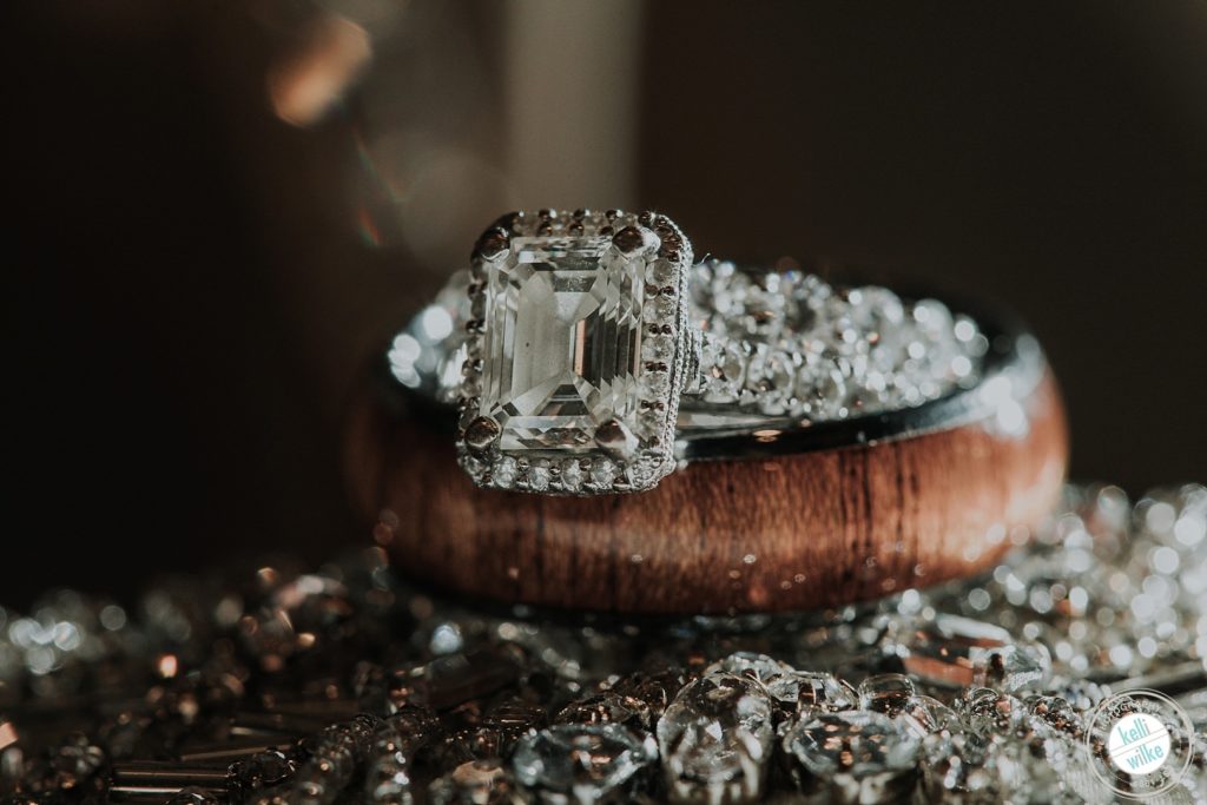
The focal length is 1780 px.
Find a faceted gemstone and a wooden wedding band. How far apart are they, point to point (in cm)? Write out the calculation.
Faceted gemstone: at (561, 341), depth ≈ 5.7 cm
Wooden wedding band: at (718, 520), depth ≈ 5.8 cm
Difference across the image ≈ 0.8 cm
Depth difference = 5.8 − 5.7 = 0.1 cm
Distance = √(difference across the image² + depth difference²) = √(0.8² + 0.1²) = 0.8 cm
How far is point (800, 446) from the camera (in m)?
0.058
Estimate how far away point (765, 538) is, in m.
0.058
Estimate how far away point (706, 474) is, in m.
0.058
